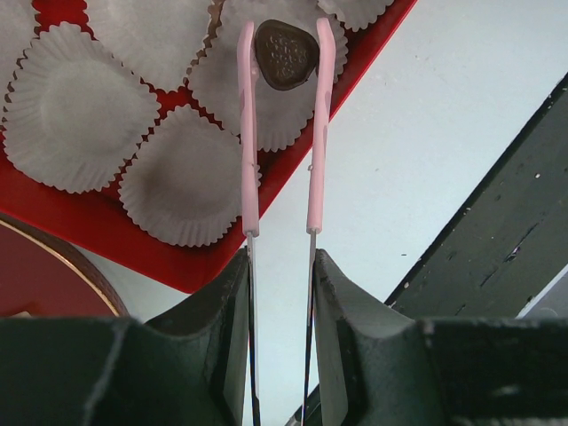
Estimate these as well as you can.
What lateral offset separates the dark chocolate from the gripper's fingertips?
0.2 centimeters right.
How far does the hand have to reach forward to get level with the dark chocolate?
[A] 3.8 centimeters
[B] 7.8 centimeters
B
